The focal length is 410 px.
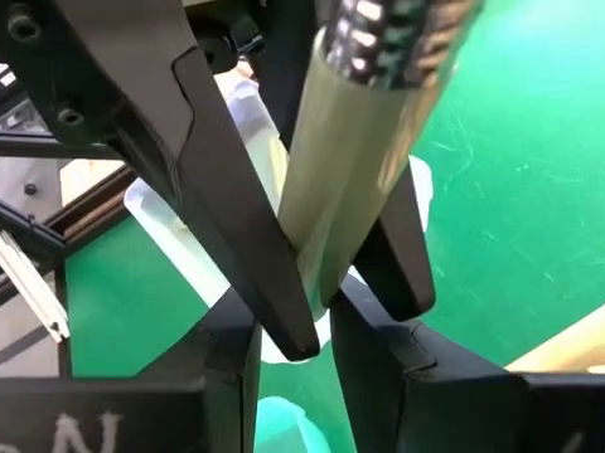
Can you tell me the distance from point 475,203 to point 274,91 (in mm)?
290

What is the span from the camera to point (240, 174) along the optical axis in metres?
0.063

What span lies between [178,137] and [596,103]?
0.404 metres

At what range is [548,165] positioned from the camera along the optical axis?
343mm

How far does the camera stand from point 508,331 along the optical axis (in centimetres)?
29.2

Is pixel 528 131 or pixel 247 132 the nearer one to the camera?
pixel 528 131

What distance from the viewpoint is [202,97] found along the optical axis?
62mm

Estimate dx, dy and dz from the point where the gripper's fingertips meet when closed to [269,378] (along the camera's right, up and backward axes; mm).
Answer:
(-29, -106, -223)

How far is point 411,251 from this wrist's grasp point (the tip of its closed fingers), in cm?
4.2

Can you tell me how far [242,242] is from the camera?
0.064m

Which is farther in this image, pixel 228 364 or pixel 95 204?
pixel 95 204

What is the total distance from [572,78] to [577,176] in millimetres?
107

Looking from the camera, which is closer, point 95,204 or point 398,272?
point 398,272

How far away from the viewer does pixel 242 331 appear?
0.234 ft

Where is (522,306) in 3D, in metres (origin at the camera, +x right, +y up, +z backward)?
(0.152, -0.056, -0.297)

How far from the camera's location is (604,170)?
326mm

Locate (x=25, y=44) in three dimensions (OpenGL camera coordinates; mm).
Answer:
(-48, 32, -66)

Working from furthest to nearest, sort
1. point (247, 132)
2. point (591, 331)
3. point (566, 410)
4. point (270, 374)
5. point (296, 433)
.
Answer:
point (247, 132) > point (270, 374) > point (296, 433) > point (591, 331) > point (566, 410)

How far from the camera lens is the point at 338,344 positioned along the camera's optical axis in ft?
0.317

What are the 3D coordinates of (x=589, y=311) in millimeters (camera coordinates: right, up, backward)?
(187, -56, -282)

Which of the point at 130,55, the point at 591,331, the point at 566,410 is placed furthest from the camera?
the point at 591,331

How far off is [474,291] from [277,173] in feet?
0.730

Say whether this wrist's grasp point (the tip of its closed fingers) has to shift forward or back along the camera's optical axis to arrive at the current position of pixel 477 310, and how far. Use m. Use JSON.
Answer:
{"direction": "forward", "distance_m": 0.196}

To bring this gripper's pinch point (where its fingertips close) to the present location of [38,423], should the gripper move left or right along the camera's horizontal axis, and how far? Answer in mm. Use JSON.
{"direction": "left", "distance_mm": 24}

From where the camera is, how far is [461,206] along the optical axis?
13.79 inches

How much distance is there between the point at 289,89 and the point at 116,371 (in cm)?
38.9
